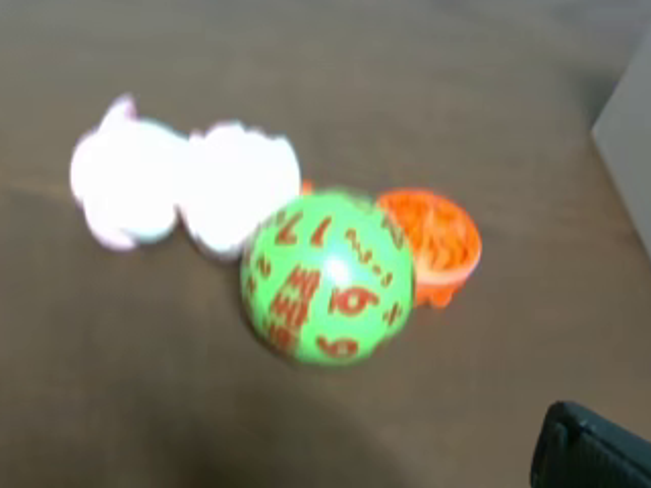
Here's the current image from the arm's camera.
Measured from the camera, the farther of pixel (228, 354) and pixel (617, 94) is pixel (617, 94).
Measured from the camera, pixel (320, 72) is 0.421m away.
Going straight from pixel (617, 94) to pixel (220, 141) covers 0.233m.
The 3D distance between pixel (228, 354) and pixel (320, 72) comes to 0.221m.
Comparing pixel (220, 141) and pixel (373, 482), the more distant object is pixel (220, 141).
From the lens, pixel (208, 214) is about 0.270m away.
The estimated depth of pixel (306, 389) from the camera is 0.265m.
